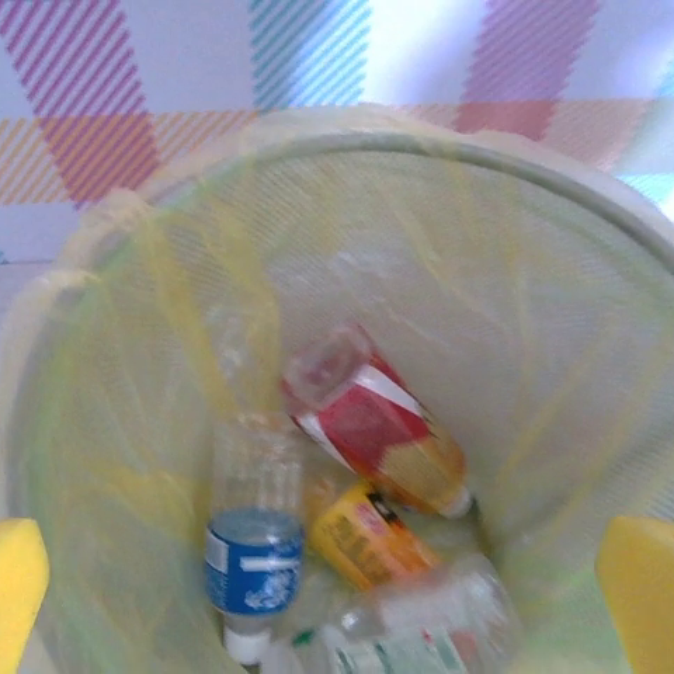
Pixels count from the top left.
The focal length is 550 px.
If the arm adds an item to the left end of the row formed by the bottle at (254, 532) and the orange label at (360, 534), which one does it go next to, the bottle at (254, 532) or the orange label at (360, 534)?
the bottle

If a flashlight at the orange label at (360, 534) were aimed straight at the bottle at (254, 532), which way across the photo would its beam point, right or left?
left

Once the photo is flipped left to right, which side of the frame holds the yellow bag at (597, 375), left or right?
left

